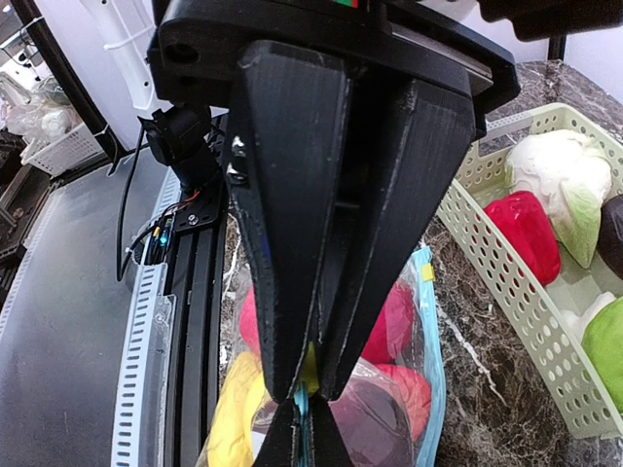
(1) Give the depth of the pale cabbage near (566, 185) relative to the camera.
(A) 13.6 centimeters
(B) 8.0 centimeters
(C) 23.1 centimeters
Solution: C
(2) Give the depth of the pale green slatted basket near (505, 283) relative to the camera.
(A) 23.2 centimeters
(B) 11.5 centimeters
Solution: A
(3) Give the depth of pixel (184, 81) relative to the camera.
(A) 3.7 centimeters
(B) 7.6 centimeters
(C) 15.8 centimeters
Solution: B
(4) Give the depth of pixel (508, 353) relative to the camera.
(A) 5.0 centimeters
(B) 23.2 centimeters
(C) 10.8 centimeters
(D) 2.3 centimeters
Solution: B
(5) Give the depth of pixel (243, 198) relative to the camera.
(A) 9.8 centimeters
(B) 2.1 centimeters
(C) 21.0 centimeters
(D) 4.6 centimeters
Solution: A
